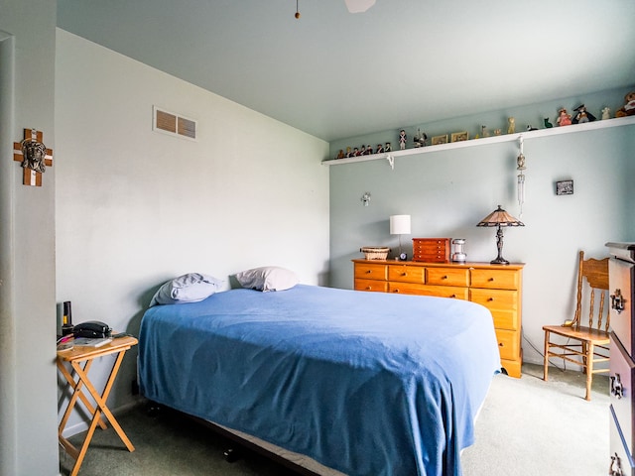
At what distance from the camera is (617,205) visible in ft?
10.2

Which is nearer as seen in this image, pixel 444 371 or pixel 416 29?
pixel 444 371

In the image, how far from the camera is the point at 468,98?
11.0 ft

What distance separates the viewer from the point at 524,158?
3494 millimetres

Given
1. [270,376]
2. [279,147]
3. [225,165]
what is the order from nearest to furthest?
[270,376]
[225,165]
[279,147]

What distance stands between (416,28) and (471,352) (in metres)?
2.06

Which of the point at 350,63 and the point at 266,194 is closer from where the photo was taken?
the point at 350,63

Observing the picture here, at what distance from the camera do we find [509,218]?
3.33 metres

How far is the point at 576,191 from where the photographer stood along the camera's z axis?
329 centimetres

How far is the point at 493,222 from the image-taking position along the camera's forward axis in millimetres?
3322

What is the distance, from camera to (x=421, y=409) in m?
1.30

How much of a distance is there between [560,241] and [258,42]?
3.41m

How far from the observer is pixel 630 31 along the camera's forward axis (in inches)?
86.8

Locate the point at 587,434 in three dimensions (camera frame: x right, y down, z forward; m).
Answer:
(1.80, 1.31, 2.18)

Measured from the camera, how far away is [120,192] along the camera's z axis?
252 centimetres

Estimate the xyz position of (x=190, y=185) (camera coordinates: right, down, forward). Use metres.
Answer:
(-1.17, -0.48, 3.01)

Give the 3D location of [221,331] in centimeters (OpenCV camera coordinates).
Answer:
(-57, 56, 196)

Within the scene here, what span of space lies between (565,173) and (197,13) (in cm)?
359

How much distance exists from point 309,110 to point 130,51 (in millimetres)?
1780

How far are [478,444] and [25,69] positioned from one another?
331 centimetres

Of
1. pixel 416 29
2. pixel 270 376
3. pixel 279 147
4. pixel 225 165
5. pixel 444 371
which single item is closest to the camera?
pixel 444 371

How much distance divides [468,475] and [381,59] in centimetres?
284

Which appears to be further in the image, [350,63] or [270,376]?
[350,63]
